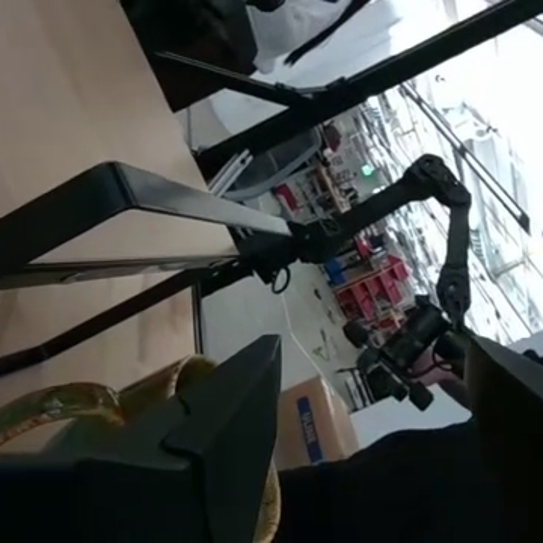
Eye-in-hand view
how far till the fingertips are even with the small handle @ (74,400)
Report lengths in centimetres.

roughly 7.1 centimetres

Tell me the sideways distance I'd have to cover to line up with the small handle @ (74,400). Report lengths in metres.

0.117 metres left

